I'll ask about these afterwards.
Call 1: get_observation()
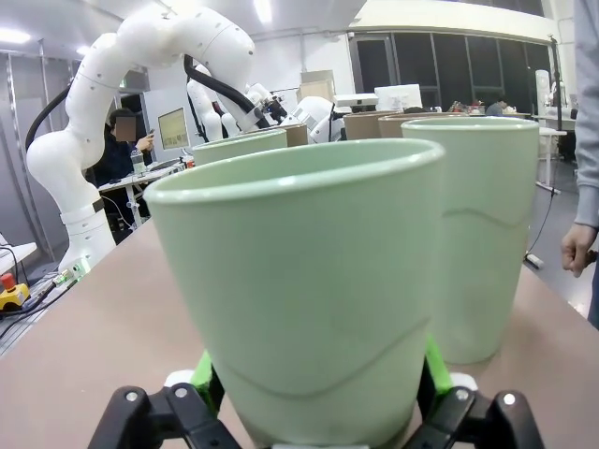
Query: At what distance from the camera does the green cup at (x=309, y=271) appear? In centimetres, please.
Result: 5.9
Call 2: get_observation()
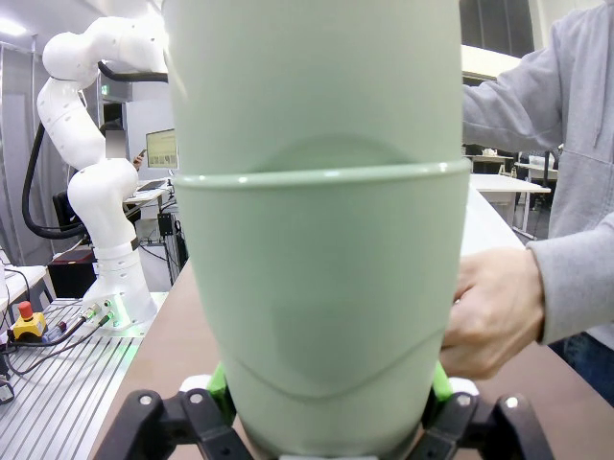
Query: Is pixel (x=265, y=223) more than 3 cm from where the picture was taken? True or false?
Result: True.
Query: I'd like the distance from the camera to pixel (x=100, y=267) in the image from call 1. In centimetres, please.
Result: 50.2
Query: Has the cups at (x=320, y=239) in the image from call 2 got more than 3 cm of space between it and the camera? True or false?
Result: True.
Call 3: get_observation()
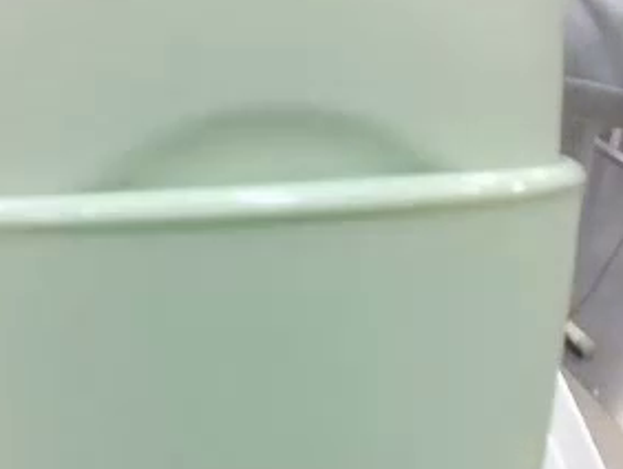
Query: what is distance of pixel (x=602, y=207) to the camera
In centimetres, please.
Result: 365.0
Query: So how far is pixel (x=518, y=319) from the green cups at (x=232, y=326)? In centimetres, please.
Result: 2.5
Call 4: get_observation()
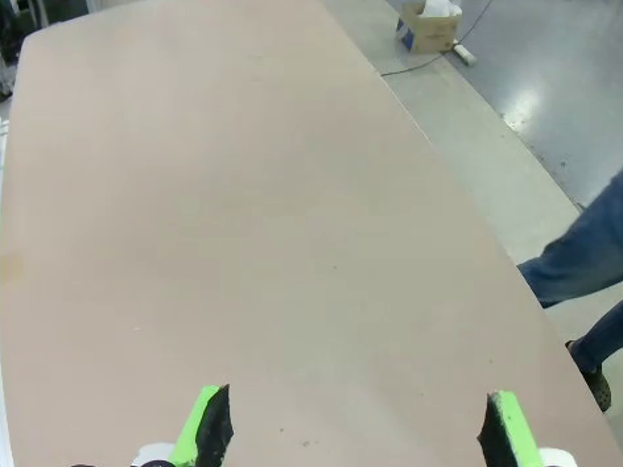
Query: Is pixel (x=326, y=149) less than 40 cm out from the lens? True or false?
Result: False.
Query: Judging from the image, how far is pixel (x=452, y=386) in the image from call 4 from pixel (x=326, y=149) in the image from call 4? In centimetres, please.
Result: 34.8
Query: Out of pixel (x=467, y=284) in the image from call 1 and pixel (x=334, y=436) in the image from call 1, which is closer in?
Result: pixel (x=334, y=436) in the image from call 1
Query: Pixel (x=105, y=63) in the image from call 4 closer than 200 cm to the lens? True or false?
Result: True.
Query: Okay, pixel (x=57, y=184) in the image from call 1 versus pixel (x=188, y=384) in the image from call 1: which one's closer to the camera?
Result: pixel (x=188, y=384) in the image from call 1
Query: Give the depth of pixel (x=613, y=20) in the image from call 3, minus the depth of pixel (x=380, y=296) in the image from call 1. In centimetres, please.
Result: 42.8
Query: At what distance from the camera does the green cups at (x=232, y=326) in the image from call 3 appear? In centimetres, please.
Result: 5.5
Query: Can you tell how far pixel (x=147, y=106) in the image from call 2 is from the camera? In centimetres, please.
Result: 526.9
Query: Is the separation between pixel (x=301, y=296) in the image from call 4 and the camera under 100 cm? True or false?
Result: True.
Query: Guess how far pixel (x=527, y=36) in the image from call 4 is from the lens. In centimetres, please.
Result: 269.7
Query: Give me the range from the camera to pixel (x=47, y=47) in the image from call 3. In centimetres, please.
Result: 5.4
